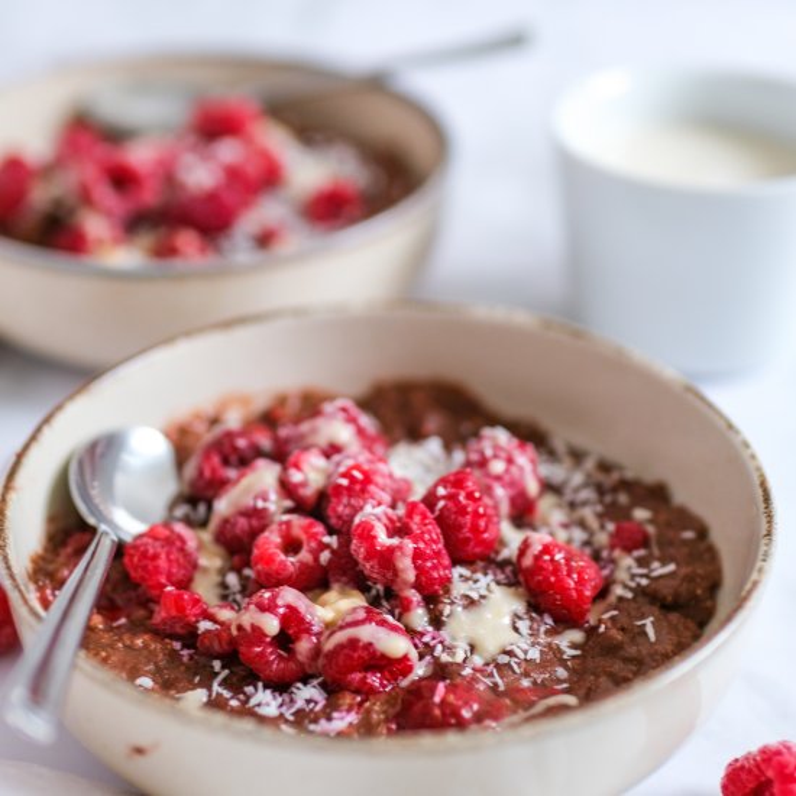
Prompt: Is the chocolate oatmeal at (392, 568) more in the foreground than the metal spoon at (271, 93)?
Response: Yep

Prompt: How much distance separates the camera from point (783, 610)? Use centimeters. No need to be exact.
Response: 43

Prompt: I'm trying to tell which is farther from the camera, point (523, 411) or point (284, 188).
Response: point (284, 188)

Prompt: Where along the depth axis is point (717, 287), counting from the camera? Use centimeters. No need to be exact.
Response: 48

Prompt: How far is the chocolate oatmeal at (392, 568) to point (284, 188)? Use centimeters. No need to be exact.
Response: 21

